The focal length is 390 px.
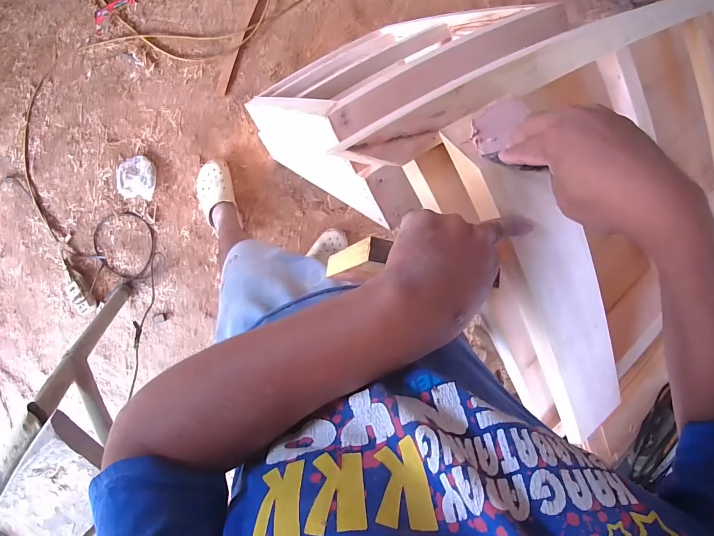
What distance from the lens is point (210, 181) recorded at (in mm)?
1111

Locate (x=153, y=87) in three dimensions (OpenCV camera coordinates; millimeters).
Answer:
(-673, -571, 1038)

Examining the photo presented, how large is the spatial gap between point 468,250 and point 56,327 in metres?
1.374

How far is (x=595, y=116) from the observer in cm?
21.6

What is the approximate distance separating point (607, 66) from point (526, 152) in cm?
35.5

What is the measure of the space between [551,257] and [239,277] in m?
0.431

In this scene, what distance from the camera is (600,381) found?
46.9cm

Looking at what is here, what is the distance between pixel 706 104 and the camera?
56.1 centimetres

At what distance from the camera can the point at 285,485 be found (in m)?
0.194

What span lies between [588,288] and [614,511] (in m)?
0.329

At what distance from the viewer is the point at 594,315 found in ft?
1.417

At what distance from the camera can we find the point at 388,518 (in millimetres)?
164

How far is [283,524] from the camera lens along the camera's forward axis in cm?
16.7

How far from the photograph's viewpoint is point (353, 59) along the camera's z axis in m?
1.004

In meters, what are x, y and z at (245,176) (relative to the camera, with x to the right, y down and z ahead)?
(-0.359, -0.290, 1.194)

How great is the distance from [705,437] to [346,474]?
0.864 feet

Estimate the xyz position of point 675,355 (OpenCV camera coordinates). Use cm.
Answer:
(23.6, 6.5, 21.6)
